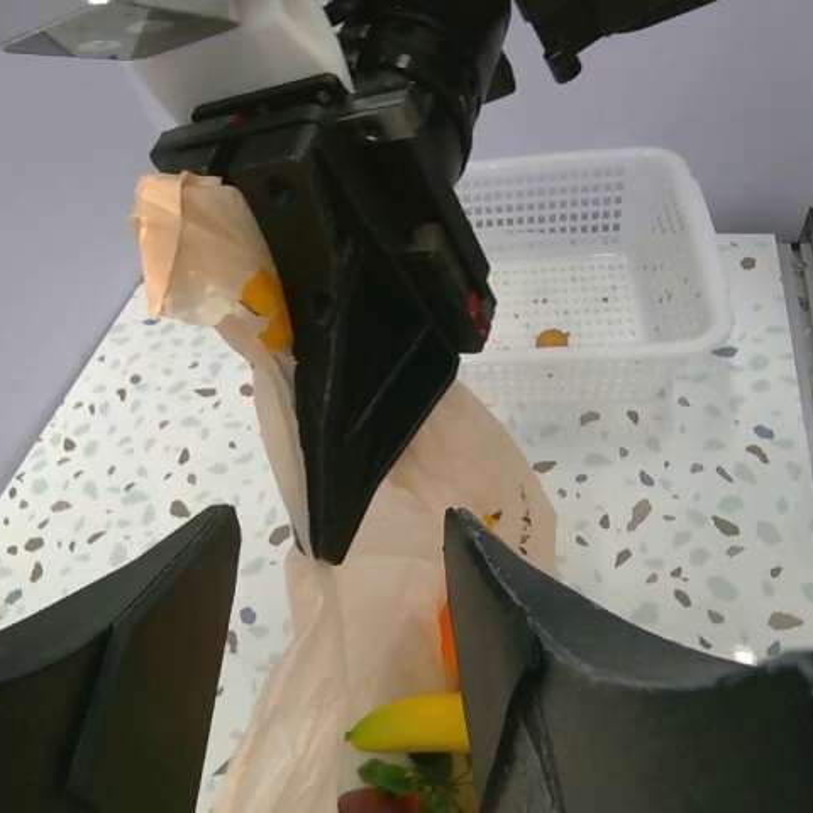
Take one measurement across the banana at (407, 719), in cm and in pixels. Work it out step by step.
Actual size ≈ 3.0 cm
Endpoints: (407, 698), (407, 752)
Apparent size = 752 - 698 = 54 px
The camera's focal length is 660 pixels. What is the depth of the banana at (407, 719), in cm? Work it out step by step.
Depth = focal length * actual size / apparent size = 660 * 3.0 / 54 = 36.7 cm
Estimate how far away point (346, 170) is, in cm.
16.4
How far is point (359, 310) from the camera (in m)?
0.186
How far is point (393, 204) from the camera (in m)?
0.182
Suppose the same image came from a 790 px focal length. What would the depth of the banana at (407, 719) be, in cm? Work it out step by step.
Depth = focal length * actual size / apparent size = 790 * 3.0 / 54 = 43.9 cm
